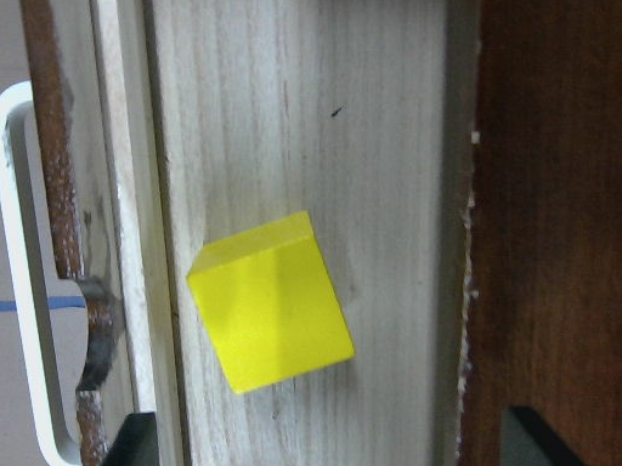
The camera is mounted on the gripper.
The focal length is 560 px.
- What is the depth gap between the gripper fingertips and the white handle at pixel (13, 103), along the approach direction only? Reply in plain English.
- The remaining forward travel before the fingers are even with the white handle is 54 millimeters.
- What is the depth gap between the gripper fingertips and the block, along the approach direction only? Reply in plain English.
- The remaining forward travel before the fingers are even with the block is 45 millimeters.
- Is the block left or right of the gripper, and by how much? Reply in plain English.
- The left/right gap between the gripper fingers and the block measures 21 millimeters left.
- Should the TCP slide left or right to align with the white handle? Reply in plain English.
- Relative to my fingers, the white handle is on my left.
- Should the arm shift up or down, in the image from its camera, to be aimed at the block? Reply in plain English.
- In the gripper's camera frame, the direction toward the block is up.
